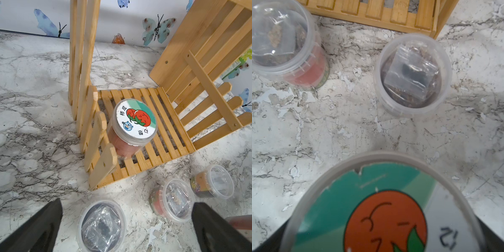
* **gripper move toward the dark-filled cup at x=101, y=225:** Left by 3.4 centimetres, down by 11.3 centimetres, forward by 5.6 centimetres
* **gap fingertips the red-banded cup at x=171, y=201:** 18.6 centimetres
